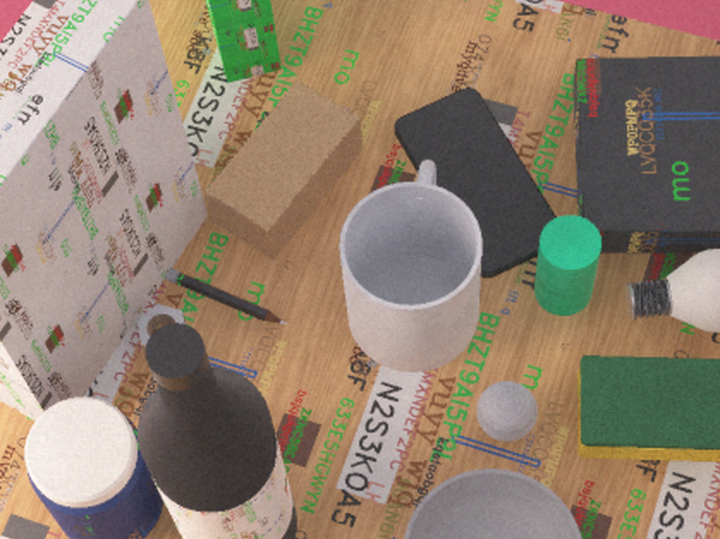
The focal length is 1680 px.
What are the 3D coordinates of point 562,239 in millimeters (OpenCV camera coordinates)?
(132, -19, 1101)

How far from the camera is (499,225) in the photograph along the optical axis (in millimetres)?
1182

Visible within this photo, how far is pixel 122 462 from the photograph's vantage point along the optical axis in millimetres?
1011

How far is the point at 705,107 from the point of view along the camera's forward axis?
1.182 metres

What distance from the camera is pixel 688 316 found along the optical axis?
44.10 inches

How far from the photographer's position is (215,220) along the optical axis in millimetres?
1196

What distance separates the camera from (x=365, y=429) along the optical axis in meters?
1.130

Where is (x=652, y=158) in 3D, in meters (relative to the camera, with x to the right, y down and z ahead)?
(0.200, -0.076, 1.167)

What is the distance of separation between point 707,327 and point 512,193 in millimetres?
168

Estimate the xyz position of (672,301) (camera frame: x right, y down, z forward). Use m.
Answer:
(0.206, 0.021, 1.119)

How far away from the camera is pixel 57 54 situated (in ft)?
3.065

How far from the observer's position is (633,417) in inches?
43.04

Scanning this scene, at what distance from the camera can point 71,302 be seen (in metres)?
1.056
